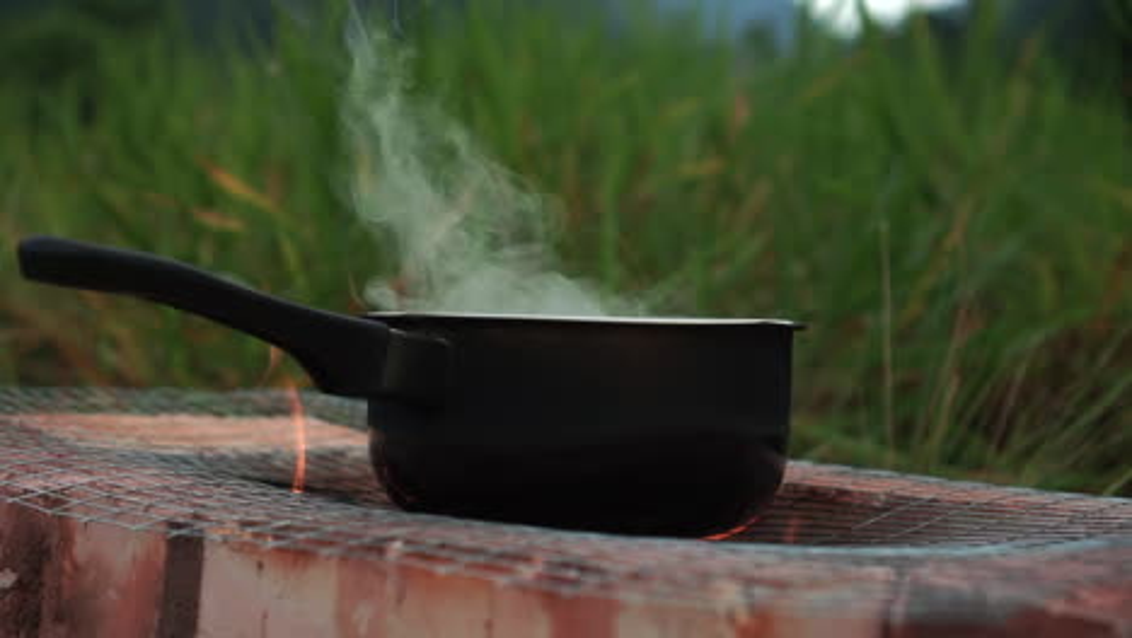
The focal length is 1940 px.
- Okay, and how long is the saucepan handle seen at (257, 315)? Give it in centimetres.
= 18.1
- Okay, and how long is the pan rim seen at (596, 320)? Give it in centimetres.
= 18.0
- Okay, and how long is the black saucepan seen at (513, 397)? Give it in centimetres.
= 31.8
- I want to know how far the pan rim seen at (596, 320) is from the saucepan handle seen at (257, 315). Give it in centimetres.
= 13.6
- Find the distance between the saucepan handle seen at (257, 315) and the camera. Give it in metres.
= 0.775
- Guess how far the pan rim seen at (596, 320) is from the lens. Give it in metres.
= 0.784
